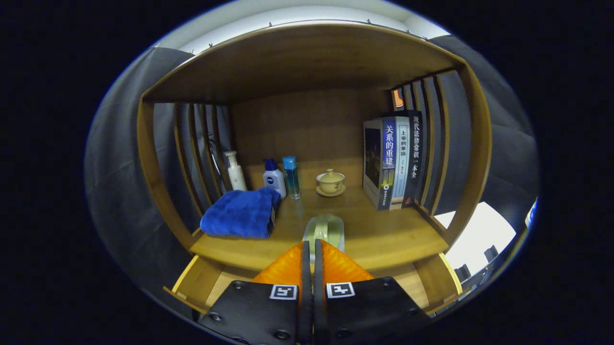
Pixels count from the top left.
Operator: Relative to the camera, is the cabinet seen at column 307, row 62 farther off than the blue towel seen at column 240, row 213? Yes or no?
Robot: no
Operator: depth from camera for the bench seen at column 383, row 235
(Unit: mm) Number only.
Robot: 278
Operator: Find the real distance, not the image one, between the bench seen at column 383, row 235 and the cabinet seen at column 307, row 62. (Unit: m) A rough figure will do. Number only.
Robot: 0.42
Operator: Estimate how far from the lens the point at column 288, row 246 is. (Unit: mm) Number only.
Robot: 279
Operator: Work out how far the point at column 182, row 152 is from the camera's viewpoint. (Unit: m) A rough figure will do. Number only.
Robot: 0.26
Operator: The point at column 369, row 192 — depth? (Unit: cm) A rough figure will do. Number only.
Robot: 45
